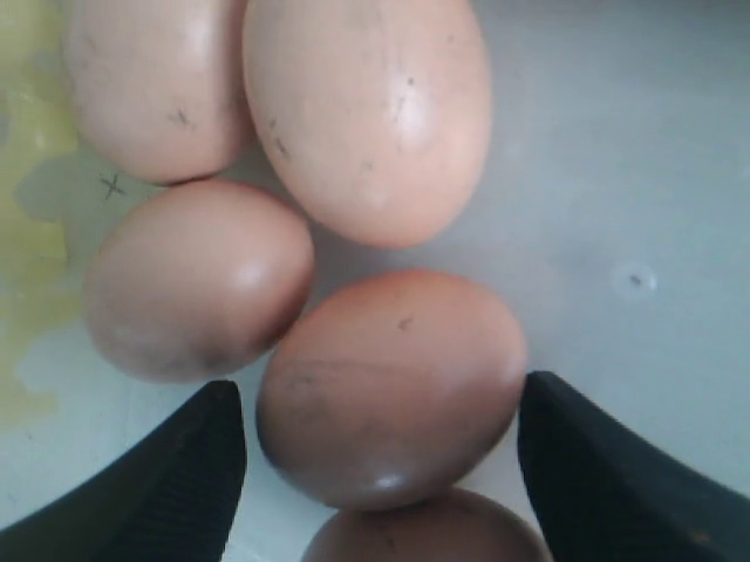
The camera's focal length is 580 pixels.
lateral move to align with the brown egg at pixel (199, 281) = 36 mm to the left
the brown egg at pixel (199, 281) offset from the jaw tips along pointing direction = 5 mm
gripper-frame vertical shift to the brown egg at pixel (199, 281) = 29 mm up
